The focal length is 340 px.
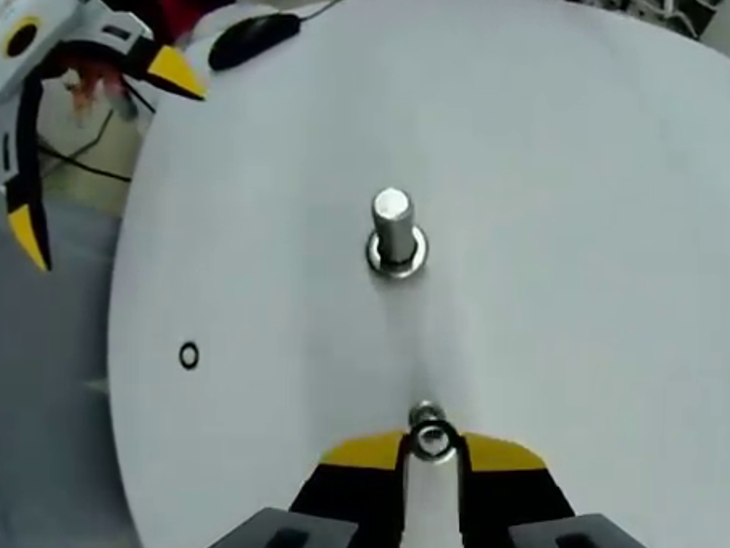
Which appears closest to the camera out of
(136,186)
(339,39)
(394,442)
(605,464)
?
(394,442)

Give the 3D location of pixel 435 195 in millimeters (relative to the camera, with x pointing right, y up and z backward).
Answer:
(47, 53, -225)

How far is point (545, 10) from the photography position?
30.2cm

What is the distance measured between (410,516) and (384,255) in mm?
154

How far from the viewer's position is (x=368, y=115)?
0.258 m

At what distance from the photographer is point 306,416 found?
0.190 m

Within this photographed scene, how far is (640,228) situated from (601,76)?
19.0cm

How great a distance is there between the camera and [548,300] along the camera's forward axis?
0.191 meters

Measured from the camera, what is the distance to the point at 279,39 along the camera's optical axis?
31.0 centimetres

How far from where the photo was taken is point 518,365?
0.181m

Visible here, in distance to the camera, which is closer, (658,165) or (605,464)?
(605,464)

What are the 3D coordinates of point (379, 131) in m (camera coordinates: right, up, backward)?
(0.008, 0.111, -0.250)

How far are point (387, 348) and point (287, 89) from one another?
25.0cm

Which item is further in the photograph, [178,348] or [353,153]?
[353,153]

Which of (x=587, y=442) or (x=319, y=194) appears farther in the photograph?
(x=319, y=194)

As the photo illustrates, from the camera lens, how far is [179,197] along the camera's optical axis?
261 mm

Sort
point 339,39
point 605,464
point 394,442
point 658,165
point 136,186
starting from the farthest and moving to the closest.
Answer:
point 339,39 → point 136,186 → point 658,165 → point 605,464 → point 394,442

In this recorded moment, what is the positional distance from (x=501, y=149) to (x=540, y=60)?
0.483ft

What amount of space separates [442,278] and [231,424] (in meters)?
0.165

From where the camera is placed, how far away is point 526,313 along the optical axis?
0.190 metres

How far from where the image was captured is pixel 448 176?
9.00 inches

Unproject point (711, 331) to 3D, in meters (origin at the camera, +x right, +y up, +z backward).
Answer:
(0.264, -0.042, -0.159)

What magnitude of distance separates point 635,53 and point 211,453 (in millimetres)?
604
